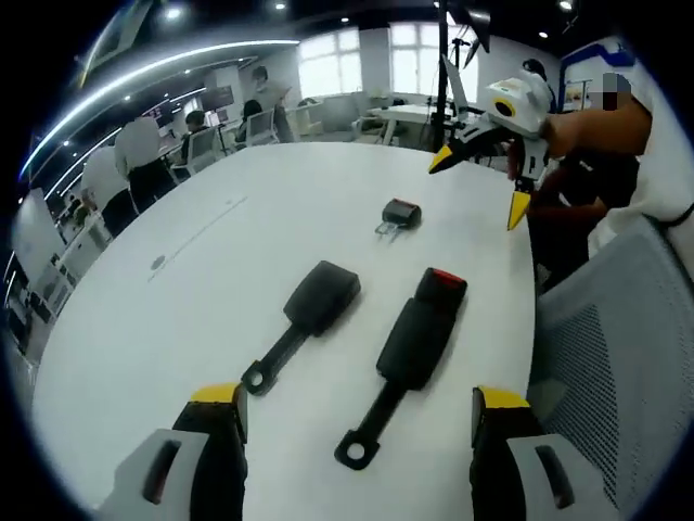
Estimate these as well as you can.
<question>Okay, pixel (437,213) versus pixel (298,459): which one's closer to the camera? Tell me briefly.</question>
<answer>Pixel (298,459) is closer.</answer>
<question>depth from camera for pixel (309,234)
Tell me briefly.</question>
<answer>Pixel (309,234) sits about 0.314 m away.</answer>
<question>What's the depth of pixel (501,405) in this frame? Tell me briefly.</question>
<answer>0.071 m or so.</answer>
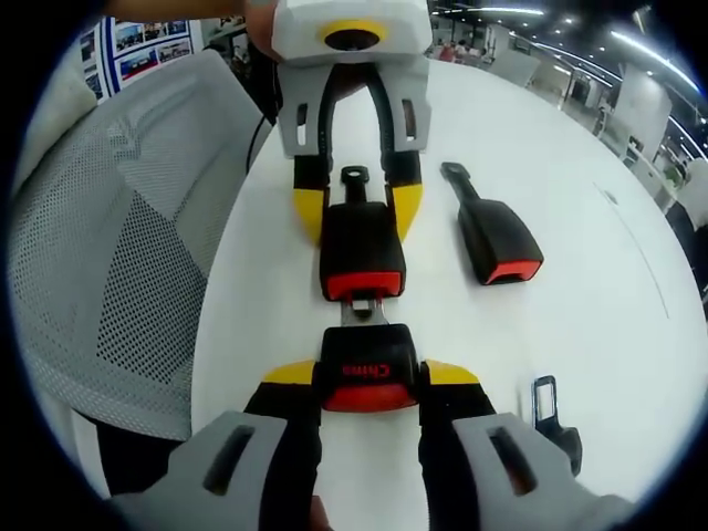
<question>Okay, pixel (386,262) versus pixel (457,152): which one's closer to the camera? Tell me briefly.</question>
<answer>Pixel (386,262) is closer.</answer>
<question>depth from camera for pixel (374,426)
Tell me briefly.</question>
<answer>Pixel (374,426) sits about 0.108 m away.</answer>
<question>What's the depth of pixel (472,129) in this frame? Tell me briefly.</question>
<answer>0.329 m or so.</answer>
